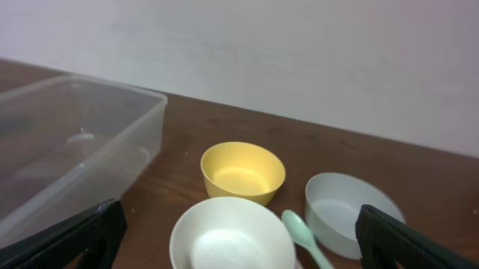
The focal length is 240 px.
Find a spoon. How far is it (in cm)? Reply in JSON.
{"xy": [298, 230], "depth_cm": 30.6}
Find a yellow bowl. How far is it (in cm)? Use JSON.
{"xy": [243, 171], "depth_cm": 39.7}
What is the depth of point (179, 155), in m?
0.418
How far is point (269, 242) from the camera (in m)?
0.269
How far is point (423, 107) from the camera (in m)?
0.521
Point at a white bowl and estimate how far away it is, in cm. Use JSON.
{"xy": [230, 235], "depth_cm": 28.5}
